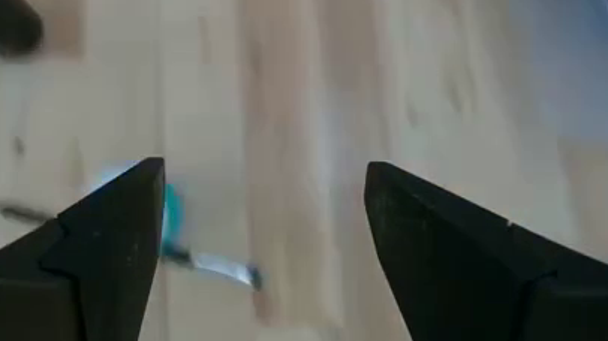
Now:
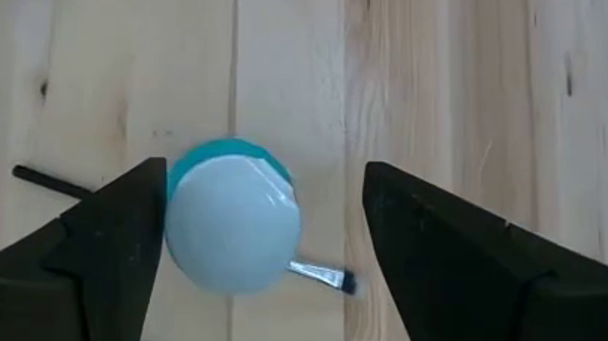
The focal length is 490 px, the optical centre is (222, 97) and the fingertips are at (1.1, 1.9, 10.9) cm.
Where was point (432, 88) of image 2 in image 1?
[310, 123]
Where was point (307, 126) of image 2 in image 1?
[219, 156]
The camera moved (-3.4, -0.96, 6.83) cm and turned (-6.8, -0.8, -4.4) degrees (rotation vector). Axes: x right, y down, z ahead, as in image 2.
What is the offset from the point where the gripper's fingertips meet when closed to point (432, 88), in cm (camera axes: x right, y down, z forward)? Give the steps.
Same point in image 1: (310, 123)
Lens distortion: small
With the camera's turn undone = (310, 123) rotated by (6.8, 0.8, 4.4) degrees = (317, 72)
Disparity in x = 317 − 432 = -115 px
Pixels from centre = 317 − 222 = 95 px
Depth = (focal length × move right − pixels from centre × move ahead) ÷ disparity = (490 × (-3.4) − 95 × 6.83) ÷ (-115) = (-1666 − 648.85) ÷ (-115) = -2314.85 ÷ (-115) = 20.1 cm
Right of the camera = (x − centre x) × depth ÷ focal length = (432 − 222) × 20.1 ÷ 490 = 8.6 cm
Down from the camera = (y − centre y) × depth ÷ focal length = (88 − 97) × 20.1 ÷ 490 = -0.4 cm
From the fingertips = (right, down, depth) − fingertips = (8.6, -0.4, 20.1) − (1.1, 1.9, 10.9) = (7.5, -2.3, 9.2) cm
Between the fingers? no
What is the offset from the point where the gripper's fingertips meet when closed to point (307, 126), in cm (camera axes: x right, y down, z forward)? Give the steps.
Same point in image 1: (219, 156)
Lens distortion: small
With the camera's turn undone = (219, 156) rotated by (6.8, 0.8, 4.4) degrees = (224, 97)
Disparity in x = 224 − 307 = -83 px
Pixels from centre = 224 − 222 = 2 px
Depth = (focal length × move right − pixels from centre × move ahead) ÷ disparity = (490 × (-3.4) − 2 × 6.83) ÷ (-83) = (-1666 − 13.66) ÷ (-83) = -1679.66 ÷ (-83) = 20.2 cm
Right of the camera = (x − centre x) × depth ÷ focal length = (307 − 222) × 20.2 ÷ 490 = 3.5 cm
Down from the camera = (y − centre y) × depth ÷ focal length = (126 − 97) × 20.2 ÷ 490 = 1.2 cm
From the fingertips = (right, down, depth) − fingertips = (3.5, 1.2, 20.2) − (1.1, 1.9, 10.9) = (2.4, -0.7, 9.3) cm
Between the fingers? no
